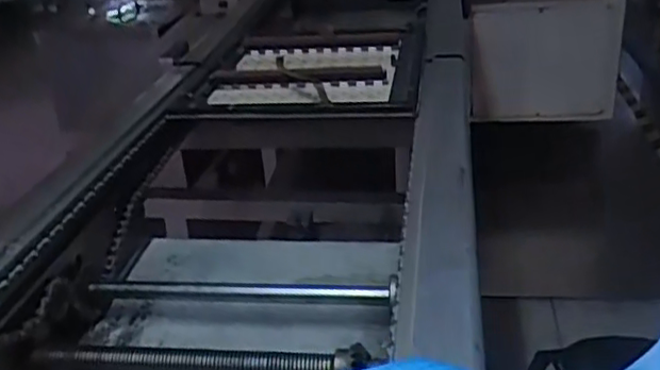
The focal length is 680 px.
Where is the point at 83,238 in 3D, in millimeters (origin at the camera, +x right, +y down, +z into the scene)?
(-211, 46, 587)

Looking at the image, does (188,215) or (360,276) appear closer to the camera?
(360,276)

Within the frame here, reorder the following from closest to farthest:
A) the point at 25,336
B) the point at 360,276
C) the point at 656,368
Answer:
the point at 656,368
the point at 25,336
the point at 360,276

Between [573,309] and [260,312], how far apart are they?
109.6 centimetres

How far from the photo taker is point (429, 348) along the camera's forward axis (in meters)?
0.37

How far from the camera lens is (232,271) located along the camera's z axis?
25.63 inches

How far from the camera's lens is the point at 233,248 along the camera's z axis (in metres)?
0.66

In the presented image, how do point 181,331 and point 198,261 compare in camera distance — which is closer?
point 181,331

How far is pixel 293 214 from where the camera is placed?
1.07 metres

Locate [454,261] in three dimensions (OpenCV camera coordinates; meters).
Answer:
(0.079, 0.049, 0.437)

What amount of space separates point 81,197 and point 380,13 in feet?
2.35

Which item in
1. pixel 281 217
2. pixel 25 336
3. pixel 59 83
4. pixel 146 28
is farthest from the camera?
pixel 59 83

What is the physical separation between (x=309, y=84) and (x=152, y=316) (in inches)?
11.59

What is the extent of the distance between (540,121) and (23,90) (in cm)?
138.8

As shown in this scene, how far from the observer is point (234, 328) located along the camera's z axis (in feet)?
1.89

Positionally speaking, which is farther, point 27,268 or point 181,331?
point 181,331

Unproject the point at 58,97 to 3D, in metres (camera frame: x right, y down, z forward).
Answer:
(-0.749, -0.242, 1.883)

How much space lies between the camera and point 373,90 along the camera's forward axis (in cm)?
71.5

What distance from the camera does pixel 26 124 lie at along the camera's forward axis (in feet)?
6.43

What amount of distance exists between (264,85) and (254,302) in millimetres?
281

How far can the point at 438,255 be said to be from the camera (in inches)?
17.13

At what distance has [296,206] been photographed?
1.06 m

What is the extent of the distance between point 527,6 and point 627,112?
734 millimetres
